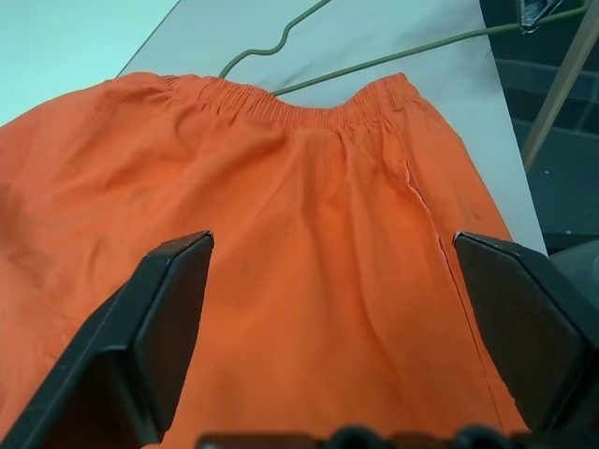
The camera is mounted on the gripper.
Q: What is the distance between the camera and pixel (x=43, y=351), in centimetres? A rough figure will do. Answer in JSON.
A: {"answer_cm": 19}
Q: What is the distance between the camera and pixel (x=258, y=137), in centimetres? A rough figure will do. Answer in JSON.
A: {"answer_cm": 26}
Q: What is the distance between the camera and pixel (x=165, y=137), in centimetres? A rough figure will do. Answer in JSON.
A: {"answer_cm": 28}
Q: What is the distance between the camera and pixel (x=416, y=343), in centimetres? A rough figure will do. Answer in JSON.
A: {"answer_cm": 17}
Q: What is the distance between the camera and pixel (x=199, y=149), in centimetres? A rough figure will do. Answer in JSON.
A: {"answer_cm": 26}
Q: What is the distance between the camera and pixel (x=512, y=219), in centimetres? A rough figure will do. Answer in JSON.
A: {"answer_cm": 22}
